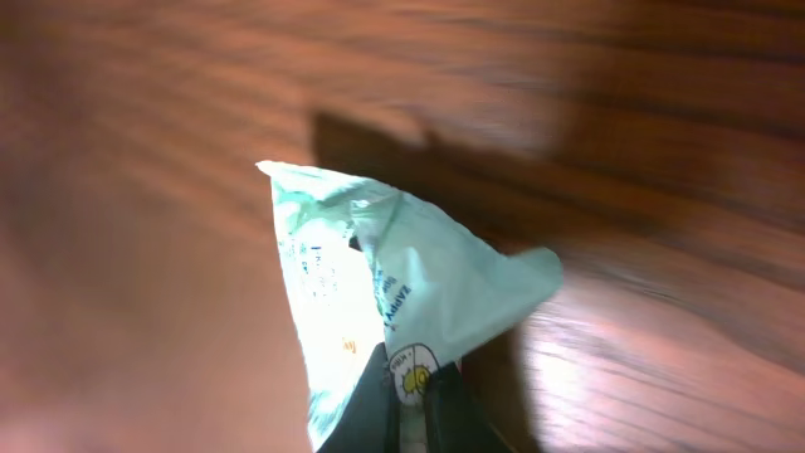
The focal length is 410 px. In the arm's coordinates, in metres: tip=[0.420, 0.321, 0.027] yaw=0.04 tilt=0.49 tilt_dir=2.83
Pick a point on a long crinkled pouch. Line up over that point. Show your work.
Long crinkled pouch: pixel (418, 290)
Spot straight below the gripper: (449, 313)
Offset right in the image ≈ 0.006 m, after correcting for the viewing angle (in raw pixels, the point is left of the landing spot)
Offset up in the image ≈ 0.024 m
Image right, in the arm's axes = (cos(yaw), sin(yaw)) = (cos(0.04), sin(0.04)) = (0.999, 0.040)
Image up, in the arm's axes = (-sin(yaw), cos(yaw)) = (-0.040, 0.999)
Move = offset right * image right + offset up * image up = 0.006 * (0.999, 0.040) + 0.024 * (-0.040, 0.999) = (0.005, 0.024) m
Goal = tip + move = (0.420, 0.321) + (0.005, 0.024) = (0.425, 0.345) m
Distance to move = sqrt(0.005^2 + 0.024^2) = 0.025 m
Lined up to begin with (within 0.02 m)? 0.025 >= 0.02, so no
